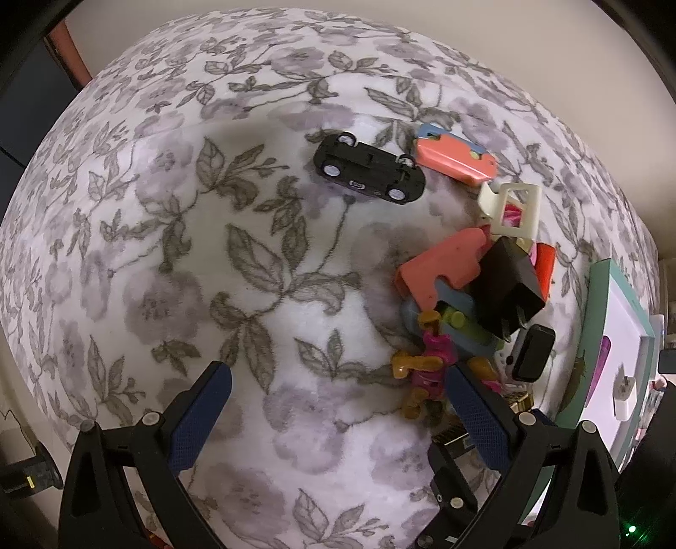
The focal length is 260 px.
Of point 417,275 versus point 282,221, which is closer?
point 417,275

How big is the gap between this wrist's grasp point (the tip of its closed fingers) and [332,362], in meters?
0.026

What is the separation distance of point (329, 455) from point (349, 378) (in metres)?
0.055

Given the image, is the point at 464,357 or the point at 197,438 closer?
the point at 197,438

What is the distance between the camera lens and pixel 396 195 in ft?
0.504

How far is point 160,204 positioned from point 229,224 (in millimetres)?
70

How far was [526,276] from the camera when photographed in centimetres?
11.6

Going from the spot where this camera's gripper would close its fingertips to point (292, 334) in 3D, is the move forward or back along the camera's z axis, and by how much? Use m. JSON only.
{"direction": "forward", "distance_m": 0.025}

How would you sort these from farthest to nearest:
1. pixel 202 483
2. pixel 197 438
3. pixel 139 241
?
pixel 139 241 → pixel 202 483 → pixel 197 438

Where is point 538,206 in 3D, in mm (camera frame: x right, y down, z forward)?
(139, -58, 132)

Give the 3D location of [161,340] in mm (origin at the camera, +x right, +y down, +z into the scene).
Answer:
(-121, 35, 147)

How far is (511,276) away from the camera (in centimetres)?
11.8

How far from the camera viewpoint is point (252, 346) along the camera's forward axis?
15.2 cm

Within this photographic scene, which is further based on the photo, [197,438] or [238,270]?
[238,270]

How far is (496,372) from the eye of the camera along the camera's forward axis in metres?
0.135

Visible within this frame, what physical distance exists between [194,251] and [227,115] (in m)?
0.133

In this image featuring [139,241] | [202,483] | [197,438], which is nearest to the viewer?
[197,438]

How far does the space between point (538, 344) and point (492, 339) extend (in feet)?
0.107

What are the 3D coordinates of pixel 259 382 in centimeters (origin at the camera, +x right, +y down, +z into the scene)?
(-4.8, 5.7, 14.9)

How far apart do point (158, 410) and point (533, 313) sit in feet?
0.817

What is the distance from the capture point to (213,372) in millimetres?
97

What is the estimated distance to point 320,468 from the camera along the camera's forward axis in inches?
5.58

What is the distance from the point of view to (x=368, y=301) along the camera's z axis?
16.2cm

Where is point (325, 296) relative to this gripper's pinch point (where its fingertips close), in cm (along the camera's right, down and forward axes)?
(-0.7, -3.1, 3.0)

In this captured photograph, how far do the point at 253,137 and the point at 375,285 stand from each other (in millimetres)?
153

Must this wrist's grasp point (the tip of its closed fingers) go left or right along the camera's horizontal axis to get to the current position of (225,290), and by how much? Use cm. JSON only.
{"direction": "left", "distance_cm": 7.1}

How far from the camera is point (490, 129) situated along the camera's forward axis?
0.192m
